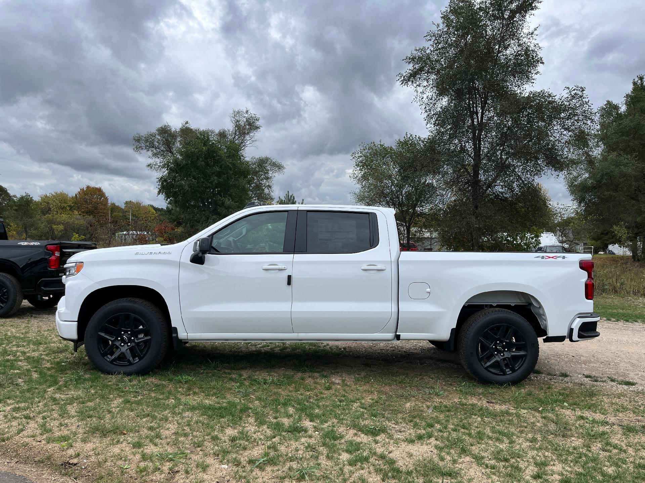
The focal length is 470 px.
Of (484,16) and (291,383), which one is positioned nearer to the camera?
(291,383)

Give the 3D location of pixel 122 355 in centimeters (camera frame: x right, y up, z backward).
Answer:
(-221, -126, -514)

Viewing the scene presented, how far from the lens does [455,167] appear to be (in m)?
21.4

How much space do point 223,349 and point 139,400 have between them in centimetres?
240

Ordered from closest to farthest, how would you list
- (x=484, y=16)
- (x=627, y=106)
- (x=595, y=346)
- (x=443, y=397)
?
(x=443, y=397) → (x=595, y=346) → (x=484, y=16) → (x=627, y=106)

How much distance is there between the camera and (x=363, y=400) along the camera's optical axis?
457cm

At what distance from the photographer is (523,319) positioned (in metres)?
4.99

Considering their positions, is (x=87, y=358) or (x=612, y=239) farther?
(x=612, y=239)

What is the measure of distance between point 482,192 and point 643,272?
7257 millimetres

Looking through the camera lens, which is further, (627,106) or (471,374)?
(627,106)

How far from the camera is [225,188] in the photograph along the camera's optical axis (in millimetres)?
39812

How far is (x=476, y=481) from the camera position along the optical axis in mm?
3072

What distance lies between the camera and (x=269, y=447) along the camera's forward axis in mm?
3475

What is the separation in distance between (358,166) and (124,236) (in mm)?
22314

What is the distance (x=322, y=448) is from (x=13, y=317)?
26.2 feet

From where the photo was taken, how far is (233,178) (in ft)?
134

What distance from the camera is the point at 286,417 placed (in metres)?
4.06

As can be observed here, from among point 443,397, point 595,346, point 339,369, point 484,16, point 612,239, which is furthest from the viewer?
point 612,239

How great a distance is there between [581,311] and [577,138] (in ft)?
59.8

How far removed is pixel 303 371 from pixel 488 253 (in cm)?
255

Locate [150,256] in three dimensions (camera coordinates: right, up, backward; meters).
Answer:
(-1.90, -0.17, -5.12)

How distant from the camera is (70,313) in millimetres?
5074

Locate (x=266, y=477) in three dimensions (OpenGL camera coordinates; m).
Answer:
(-0.37, -1.56, -3.08)
